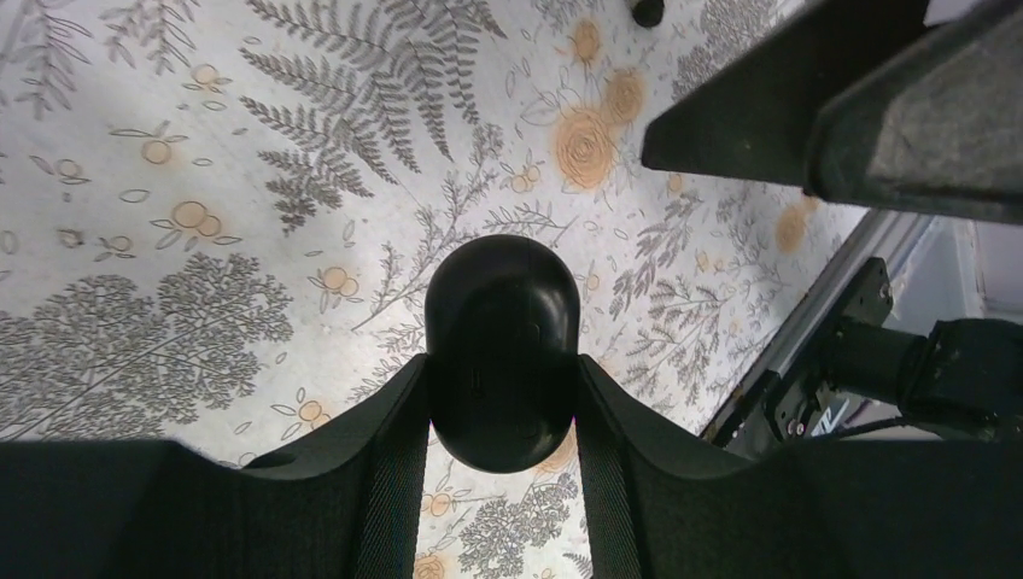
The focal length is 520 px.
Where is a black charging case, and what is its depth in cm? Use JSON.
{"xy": [503, 350], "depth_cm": 12.5}
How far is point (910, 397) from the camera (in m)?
0.39
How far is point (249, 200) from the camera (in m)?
0.21
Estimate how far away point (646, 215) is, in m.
0.33
